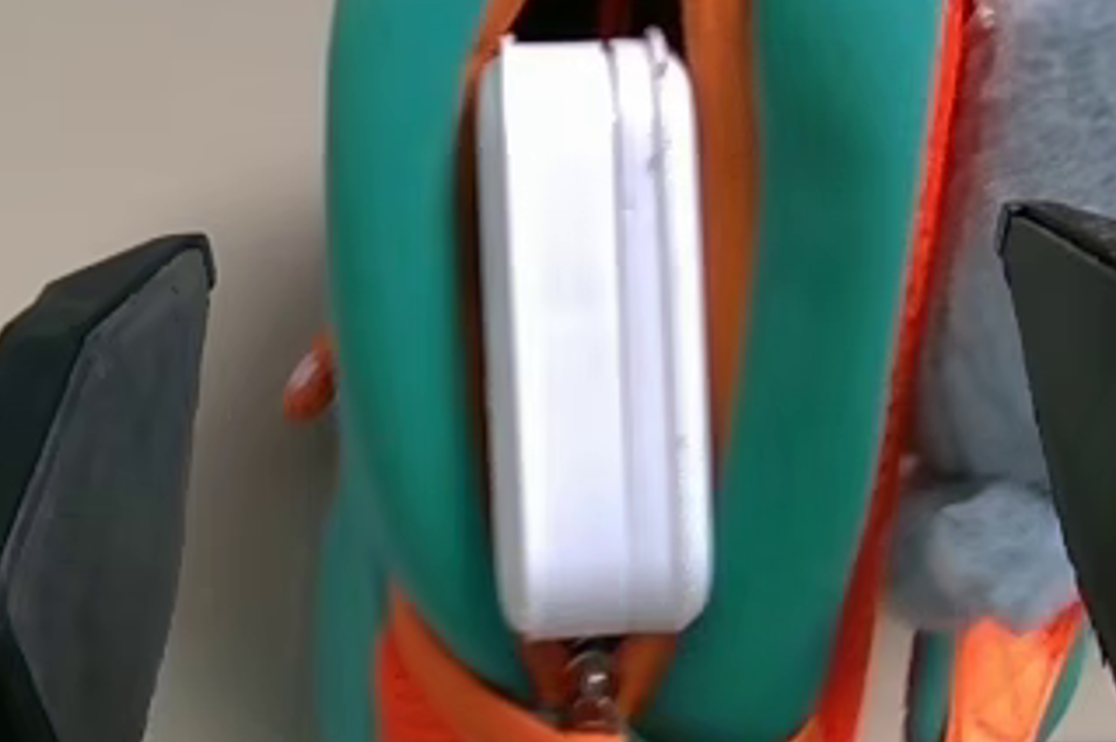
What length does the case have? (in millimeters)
83
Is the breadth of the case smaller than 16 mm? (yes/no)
No
